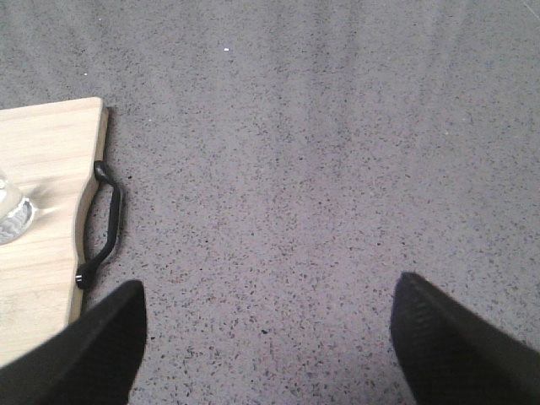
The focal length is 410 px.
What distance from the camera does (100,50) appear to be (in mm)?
476

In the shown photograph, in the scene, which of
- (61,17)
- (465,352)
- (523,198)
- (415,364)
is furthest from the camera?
(61,17)

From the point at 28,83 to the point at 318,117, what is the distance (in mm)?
312

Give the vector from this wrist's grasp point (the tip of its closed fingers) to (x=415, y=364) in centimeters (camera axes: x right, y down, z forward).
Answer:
(3.4, 0.9, -1.6)

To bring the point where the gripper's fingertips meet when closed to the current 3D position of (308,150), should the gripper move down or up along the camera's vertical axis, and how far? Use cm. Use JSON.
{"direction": "up", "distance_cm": 7.0}

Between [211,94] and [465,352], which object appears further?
[211,94]

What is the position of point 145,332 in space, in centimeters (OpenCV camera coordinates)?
(-3.4, 3.7, 11.1)

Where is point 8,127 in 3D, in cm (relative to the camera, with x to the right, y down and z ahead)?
(-24.0, -6.0, 37.8)

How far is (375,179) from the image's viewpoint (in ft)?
1.113

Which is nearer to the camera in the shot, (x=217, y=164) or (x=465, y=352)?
(x=465, y=352)

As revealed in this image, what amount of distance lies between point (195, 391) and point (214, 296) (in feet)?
0.197

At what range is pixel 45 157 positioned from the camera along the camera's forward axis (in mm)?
351

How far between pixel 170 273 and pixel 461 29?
401mm

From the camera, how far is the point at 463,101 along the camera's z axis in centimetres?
38.9

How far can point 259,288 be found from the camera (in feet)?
0.943

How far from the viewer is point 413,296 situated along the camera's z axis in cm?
10.1

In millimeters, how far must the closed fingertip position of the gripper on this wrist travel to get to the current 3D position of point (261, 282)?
175

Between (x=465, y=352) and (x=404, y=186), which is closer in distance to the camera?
(x=465, y=352)

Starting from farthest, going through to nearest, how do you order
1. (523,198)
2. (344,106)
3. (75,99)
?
(75,99), (344,106), (523,198)

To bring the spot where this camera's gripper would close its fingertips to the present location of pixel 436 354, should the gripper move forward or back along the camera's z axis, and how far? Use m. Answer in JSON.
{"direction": "back", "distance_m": 0.027}

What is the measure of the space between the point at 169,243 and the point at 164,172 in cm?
7.2

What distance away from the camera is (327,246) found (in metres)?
0.304

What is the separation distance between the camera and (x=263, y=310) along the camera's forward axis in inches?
10.92

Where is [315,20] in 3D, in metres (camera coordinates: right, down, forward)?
(0.049, -0.203, 0.488)

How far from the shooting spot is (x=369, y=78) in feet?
1.375

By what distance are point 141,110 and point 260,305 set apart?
9.30 inches

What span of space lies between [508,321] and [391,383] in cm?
8.7
